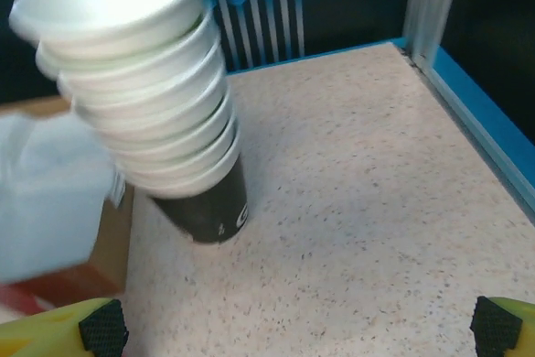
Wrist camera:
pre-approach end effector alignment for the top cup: Left by 0.116m, up by 0.072m
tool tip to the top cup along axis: 0.154m
